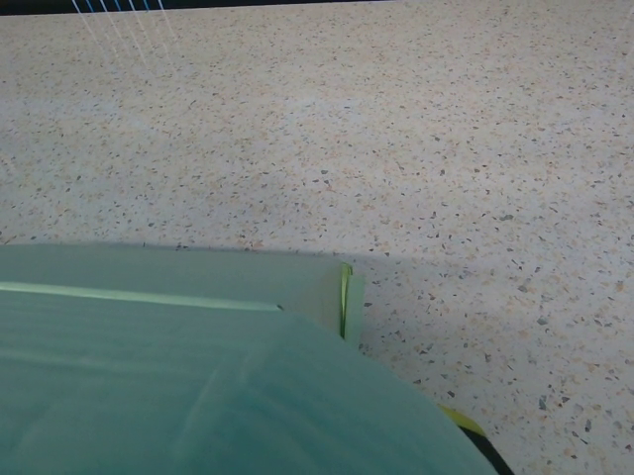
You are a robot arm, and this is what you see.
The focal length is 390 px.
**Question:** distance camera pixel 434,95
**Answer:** ~11.1 inches

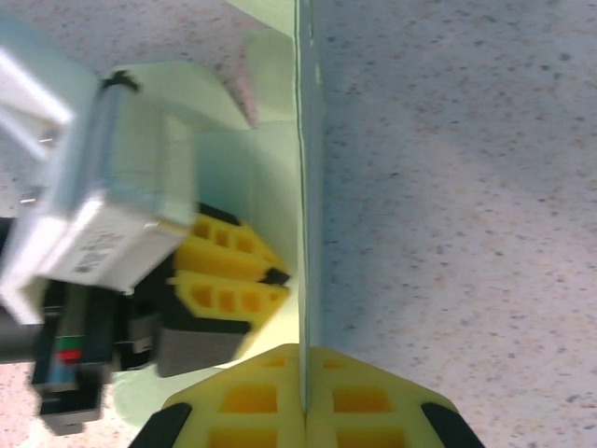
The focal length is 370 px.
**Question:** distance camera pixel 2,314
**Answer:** ~4.7 inches

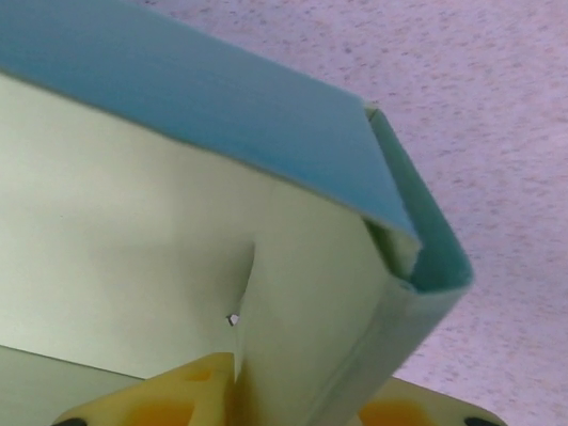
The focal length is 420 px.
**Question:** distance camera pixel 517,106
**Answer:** ~12.5 inches

